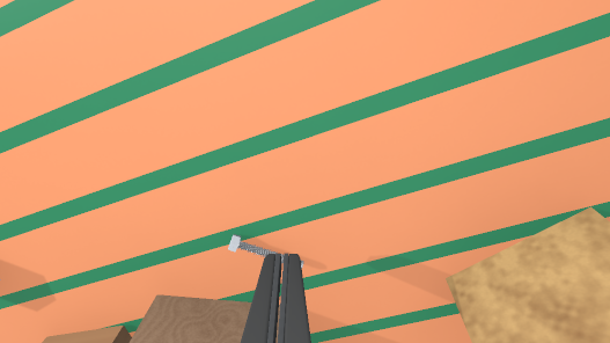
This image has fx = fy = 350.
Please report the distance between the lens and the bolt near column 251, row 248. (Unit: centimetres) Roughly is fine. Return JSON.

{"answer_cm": 11}

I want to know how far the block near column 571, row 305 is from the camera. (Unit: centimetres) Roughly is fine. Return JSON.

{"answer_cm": 8}

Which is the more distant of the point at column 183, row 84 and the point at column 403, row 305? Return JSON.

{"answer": "point at column 403, row 305"}

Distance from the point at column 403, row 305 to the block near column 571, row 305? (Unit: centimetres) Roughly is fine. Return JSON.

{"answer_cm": 5}

